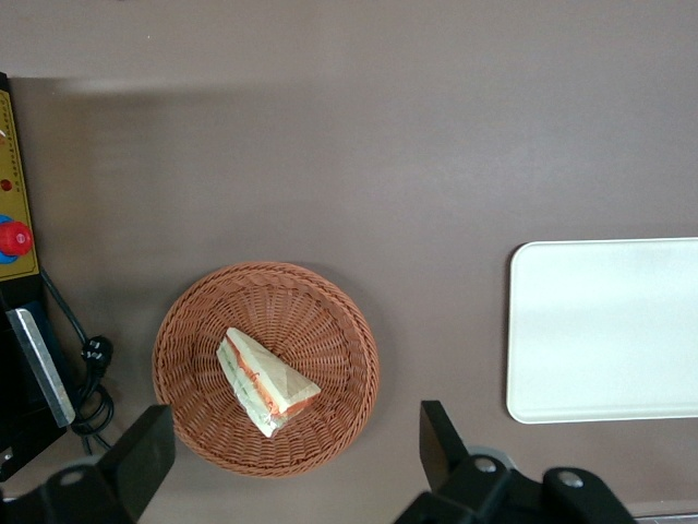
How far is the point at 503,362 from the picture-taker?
609 millimetres

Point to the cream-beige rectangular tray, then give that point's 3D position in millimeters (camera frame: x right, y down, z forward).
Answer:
[605,326], at (363, 85, 602)

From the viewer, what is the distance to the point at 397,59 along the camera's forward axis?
55.1cm

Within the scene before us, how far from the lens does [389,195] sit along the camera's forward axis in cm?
57.5

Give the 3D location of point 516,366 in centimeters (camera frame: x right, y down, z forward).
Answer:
(23.7, 14.2, 60.7)

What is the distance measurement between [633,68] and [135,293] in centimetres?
73.8

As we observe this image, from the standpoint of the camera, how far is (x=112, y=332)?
59.2 centimetres

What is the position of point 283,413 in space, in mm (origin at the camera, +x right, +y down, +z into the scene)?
(-78, 165, 478)

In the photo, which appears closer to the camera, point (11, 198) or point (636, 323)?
point (11, 198)

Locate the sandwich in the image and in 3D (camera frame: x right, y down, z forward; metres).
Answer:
(264, 381), at (-0.104, 0.135, 0.500)

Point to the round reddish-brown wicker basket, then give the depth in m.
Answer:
(337, 326), 0.580 m

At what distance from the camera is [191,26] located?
54.2cm

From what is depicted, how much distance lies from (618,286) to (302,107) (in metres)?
0.504

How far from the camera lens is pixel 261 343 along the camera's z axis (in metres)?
0.578

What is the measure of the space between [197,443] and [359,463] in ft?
0.762

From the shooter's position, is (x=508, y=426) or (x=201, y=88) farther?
(x=508, y=426)

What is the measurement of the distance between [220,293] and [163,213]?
136 millimetres

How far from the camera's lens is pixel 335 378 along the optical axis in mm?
592

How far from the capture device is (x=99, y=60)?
1.788 ft
